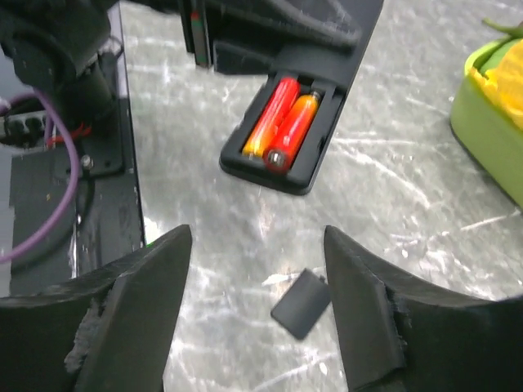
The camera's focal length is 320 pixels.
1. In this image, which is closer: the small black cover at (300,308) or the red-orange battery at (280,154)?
red-orange battery
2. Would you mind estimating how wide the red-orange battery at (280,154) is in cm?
1.1
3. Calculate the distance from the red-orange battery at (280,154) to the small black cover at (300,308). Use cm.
21.9
